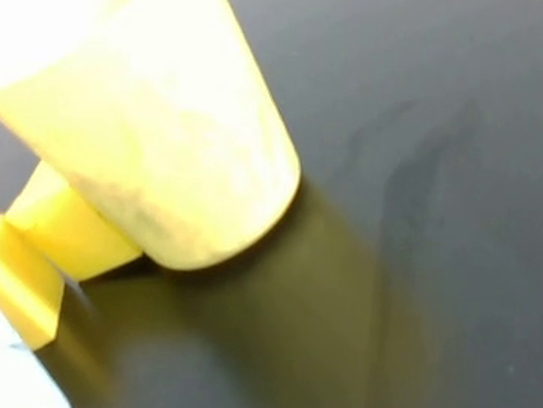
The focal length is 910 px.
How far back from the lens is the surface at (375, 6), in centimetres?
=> 34.9 centimetres.
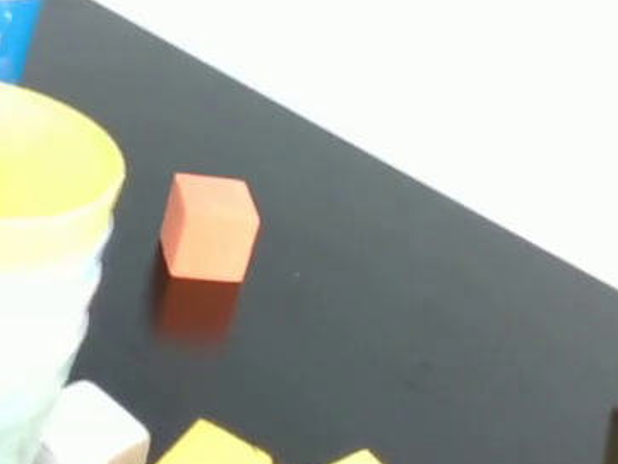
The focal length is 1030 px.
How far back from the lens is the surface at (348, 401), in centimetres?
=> 41.4 centimetres.
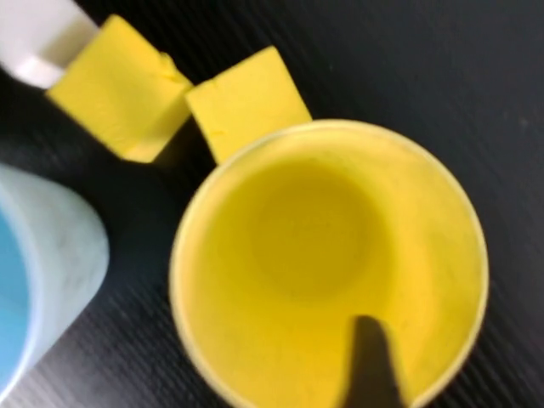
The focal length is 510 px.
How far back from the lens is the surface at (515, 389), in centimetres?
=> 22.5 centimetres.
